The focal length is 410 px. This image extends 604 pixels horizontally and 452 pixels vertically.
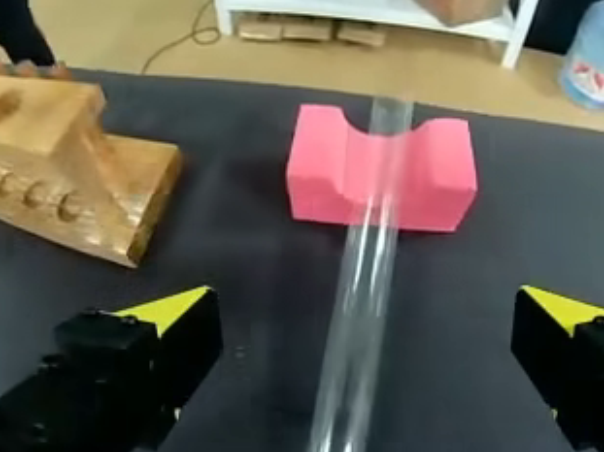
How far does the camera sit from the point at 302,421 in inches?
6.12

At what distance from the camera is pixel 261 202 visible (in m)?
0.208

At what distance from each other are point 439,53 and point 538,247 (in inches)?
56.34

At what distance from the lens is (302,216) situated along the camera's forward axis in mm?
199

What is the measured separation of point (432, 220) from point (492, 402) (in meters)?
0.090

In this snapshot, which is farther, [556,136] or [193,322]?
[556,136]

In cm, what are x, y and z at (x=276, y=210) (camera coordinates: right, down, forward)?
(-1.3, -0.8, 20.6)

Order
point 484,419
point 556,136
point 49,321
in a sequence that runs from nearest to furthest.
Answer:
point 484,419, point 49,321, point 556,136

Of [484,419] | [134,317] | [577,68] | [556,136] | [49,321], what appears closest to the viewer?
[134,317]

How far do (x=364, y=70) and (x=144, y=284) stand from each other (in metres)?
1.333

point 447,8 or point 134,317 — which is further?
point 447,8

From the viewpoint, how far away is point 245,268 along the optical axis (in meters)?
0.190

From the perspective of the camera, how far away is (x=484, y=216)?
0.647ft

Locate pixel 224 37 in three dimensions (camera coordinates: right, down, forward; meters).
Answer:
(-0.336, -0.733, 1.506)

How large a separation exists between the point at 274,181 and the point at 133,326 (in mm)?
144

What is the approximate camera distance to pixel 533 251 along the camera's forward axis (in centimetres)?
18.5

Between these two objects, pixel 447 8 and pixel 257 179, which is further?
pixel 447 8

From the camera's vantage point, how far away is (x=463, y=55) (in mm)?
1379

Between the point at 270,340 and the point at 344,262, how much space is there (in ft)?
0.160

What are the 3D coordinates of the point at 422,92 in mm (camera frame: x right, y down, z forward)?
(403, -451, 1293)

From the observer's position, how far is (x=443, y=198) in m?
0.171

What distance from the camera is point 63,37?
163.4 centimetres

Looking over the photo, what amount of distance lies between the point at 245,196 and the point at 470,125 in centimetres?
14.0
